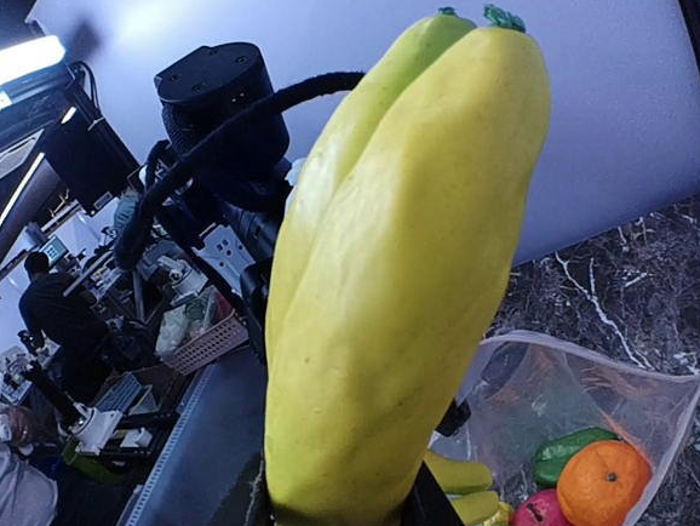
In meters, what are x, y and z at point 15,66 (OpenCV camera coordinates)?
(-0.576, -0.341, 0.496)

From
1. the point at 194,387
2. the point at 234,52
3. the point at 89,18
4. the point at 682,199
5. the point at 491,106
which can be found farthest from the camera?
the point at 194,387

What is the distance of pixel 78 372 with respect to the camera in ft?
7.87

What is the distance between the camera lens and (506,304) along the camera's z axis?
0.62 metres

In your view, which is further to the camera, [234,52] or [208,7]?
[208,7]

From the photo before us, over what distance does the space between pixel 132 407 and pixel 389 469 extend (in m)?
1.65

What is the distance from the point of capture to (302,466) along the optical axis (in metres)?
0.07

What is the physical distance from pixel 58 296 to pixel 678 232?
10.668 ft

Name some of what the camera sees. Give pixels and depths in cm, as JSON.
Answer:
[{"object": "banana", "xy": [395, 284], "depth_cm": 5.4}]

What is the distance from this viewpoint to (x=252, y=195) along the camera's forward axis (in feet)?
0.71

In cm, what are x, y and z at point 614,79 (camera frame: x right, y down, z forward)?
(40.6, -27.7, 50.3)

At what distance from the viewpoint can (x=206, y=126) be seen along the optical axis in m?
0.18

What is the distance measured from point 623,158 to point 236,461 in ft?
2.74

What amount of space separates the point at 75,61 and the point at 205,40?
30.5 centimetres

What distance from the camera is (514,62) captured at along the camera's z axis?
5.2 centimetres

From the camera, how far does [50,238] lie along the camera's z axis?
108.81 inches

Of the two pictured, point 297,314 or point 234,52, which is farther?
point 234,52

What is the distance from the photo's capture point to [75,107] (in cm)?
67.1
